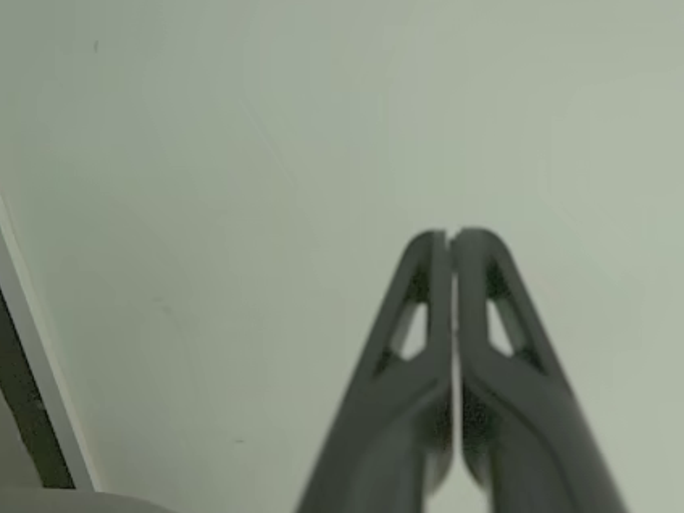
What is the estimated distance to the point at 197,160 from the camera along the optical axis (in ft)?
2.40

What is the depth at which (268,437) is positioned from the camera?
0.94 m

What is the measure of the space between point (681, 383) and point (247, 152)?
20.06 inches

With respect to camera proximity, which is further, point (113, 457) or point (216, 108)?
point (113, 457)

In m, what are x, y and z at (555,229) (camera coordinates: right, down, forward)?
(0.202, -0.026, 0.725)

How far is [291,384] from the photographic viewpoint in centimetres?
88.7

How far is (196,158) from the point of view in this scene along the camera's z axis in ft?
2.39

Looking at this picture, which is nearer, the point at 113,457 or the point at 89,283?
the point at 89,283

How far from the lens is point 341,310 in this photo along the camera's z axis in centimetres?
81.4

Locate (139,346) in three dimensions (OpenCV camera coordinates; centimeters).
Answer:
(-21.1, 9.2, 88.0)

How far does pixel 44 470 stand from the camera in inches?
39.91

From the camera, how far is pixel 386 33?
24.94 inches

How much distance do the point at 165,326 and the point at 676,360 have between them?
534 mm

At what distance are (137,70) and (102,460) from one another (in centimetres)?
52.5

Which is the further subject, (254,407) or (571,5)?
(254,407)

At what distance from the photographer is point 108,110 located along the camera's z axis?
71.3 cm

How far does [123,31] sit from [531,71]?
34.0 centimetres

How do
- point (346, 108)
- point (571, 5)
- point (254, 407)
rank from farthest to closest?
point (254, 407)
point (346, 108)
point (571, 5)

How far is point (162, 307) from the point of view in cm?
84.4

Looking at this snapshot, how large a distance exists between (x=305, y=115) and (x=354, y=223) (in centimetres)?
11.8

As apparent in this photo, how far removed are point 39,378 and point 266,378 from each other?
0.25 metres

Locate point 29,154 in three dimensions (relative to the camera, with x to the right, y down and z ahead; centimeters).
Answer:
(-28.2, -9.6, 75.3)

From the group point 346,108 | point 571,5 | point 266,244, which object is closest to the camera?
point 571,5
